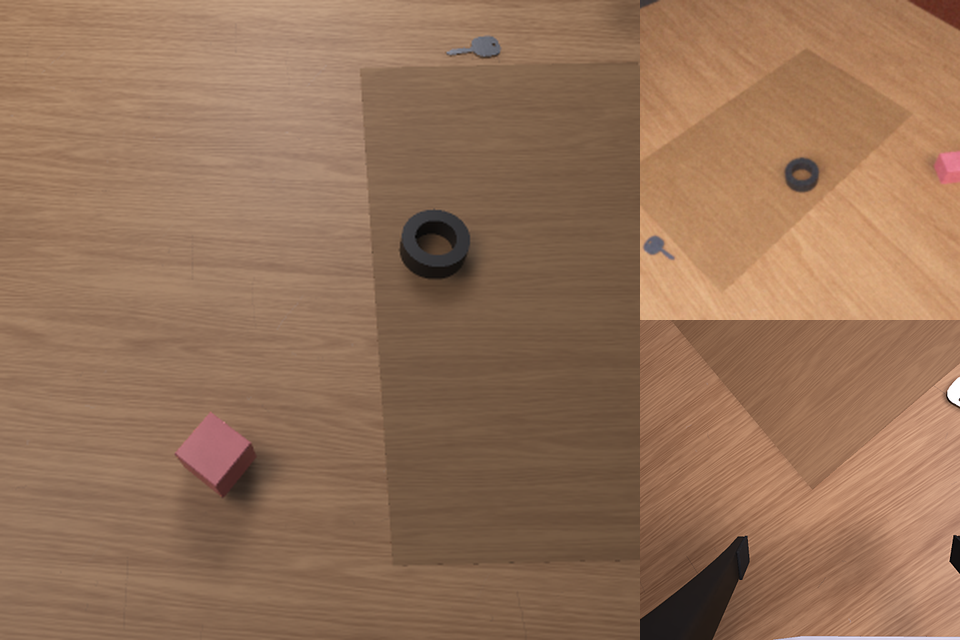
Is the distance from the camera to the surface at (650, 364) greater than the distance to the surface at (737, 477)? -> Yes.
Determine the distance from the surface at (685, 577) to the surface at (878, 618). (in cm) A rough figure will do. Tell me briefly. -> roughly 16 centimetres
Compare the surface at (786, 488) with the surface at (878, 618): which one is closer to the camera? Tell me briefly. -> The nearer one is the surface at (878, 618).
Range to the surface at (774, 501), in cm? A rough figure will do. Tell me briefly. -> Approximately 22 centimetres.
Tell me the distance from the viewpoint to the surface at (685, 577). (in cm) A rough figure will do. Tell me briefly. -> 23 centimetres.
depth of the surface at (780, 470)
(in cm) A rough figure will do. Tell me briefly. -> 23 centimetres from the camera.
How far are the surface at (737, 477) and the surface at (786, 488) from each other, in cm? A rough figure will do. Tell me briefly. -> Straight line: 5 centimetres.
